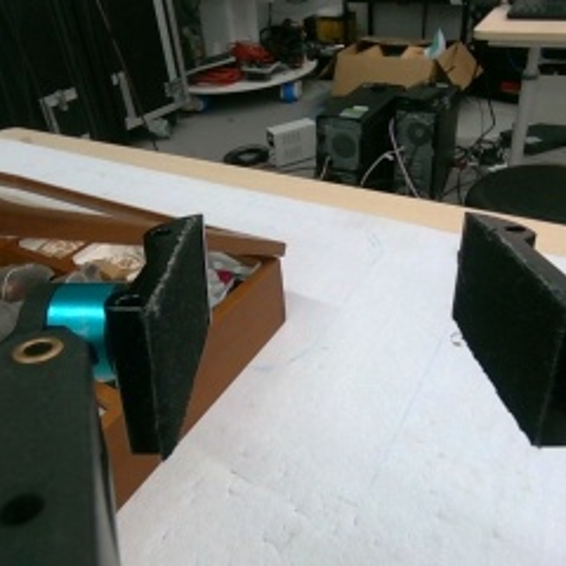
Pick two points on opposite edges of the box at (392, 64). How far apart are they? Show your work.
Physical size: about 67.7 cm
Edge pixels: (336, 68), (475, 60)
Apparent size = sqrt((475 - 336)^2 + (68 - 60)^2) = 139 px
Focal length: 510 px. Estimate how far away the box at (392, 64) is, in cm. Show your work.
Depth = focal length * physical size / apparent size = 510 * 67.7 / 139 = 248.4 cm
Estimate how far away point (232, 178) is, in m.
0.567
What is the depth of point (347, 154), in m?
1.653
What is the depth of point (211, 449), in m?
0.270
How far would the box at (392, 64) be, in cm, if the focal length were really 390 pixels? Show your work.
Depth = focal length * physical size / apparent size = 390 * 67.7 / 139 = 189.9 cm
